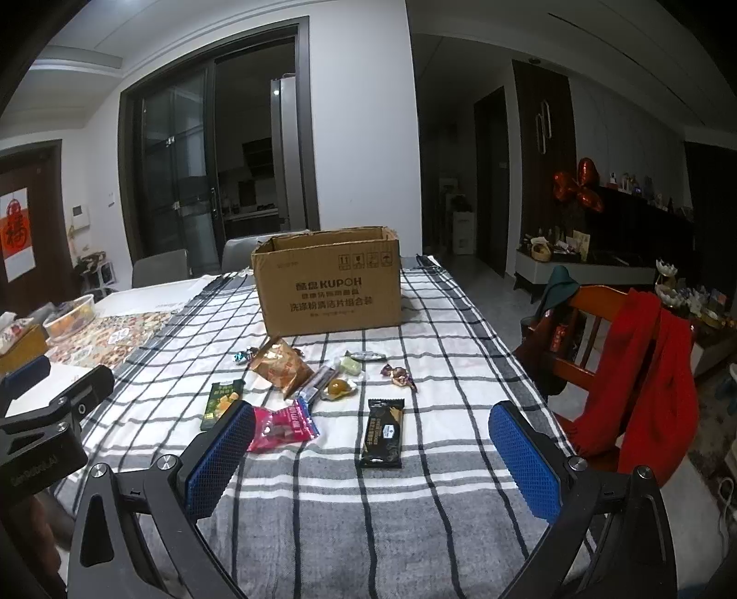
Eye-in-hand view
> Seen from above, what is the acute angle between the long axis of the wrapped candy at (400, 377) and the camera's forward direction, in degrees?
47 deg.
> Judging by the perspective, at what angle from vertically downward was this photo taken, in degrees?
67 deg.
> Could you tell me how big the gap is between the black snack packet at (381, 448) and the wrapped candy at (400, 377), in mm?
36 mm.
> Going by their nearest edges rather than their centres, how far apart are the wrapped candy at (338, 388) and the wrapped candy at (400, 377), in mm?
39 mm.
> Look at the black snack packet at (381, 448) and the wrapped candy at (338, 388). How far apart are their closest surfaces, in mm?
35 mm.
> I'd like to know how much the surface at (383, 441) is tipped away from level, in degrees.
1 deg.
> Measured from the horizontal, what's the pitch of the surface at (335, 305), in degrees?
88 deg.
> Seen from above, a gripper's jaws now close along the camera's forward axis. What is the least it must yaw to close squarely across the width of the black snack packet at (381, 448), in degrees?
83 deg.
